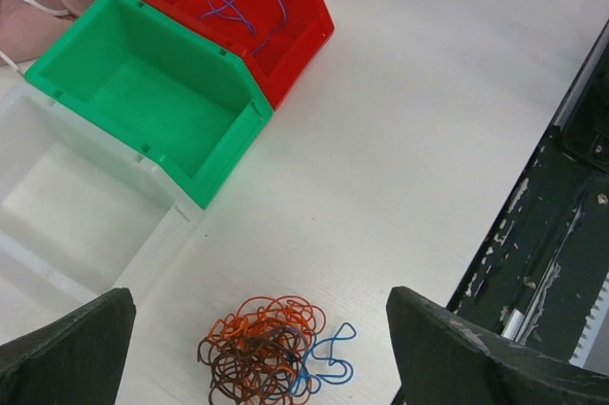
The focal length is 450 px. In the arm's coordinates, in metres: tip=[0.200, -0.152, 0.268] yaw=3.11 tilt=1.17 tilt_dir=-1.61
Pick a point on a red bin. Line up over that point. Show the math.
Red bin: at (268, 25)
Where the gripper would land: (252, 339)
Offset right in the image ≈ 0.016 m
Offset up in the image ≈ 0.333 m
Image right, in the arm's axes = (cos(yaw), sin(yaw)) = (cos(3.11), sin(3.11)) = (-1.000, 0.032)
Image up, in the arm's axes = (-sin(yaw), cos(yaw)) = (-0.032, -1.000)
Move = offset right × image right + offset up × image up = 0.016 × (-1.000, 0.032) + 0.333 × (-0.032, -1.000) = (-0.027, -0.332) m
Target = tip + move = (0.200, -0.152) + (-0.027, -0.332) = (0.173, -0.484) m
Distance to move = √((-0.027)² + (-0.332)²) = 0.333 m
Lined up before moving (within 0.02 m)? 0.333 ≥ 0.02, so no
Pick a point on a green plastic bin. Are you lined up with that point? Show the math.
Green plastic bin: at (153, 82)
Where the gripper would land: (252, 339)
Offset right in the image ≈ -0.103 m
Offset up in the image ≈ 0.260 m
Image right, in the arm's axes = (cos(yaw), sin(yaw)) = (cos(3.11), sin(3.11)) = (-1.000, 0.032)
Image up, in the arm's axes = (-sin(yaw), cos(yaw)) = (-0.032, -1.000)
Move = offset right × image right + offset up × image up = -0.103 × (-1.000, 0.032) + 0.260 × (-0.032, -1.000) = (0.095, -0.263) m
Target = tip + move = (0.200, -0.152) + (0.095, -0.263) = (0.295, -0.415) m
Distance to move = √(0.095² + (-0.263)²) = 0.280 m
Lined up (within 0.02 m)? 0.280 ≥ 0.02, so no
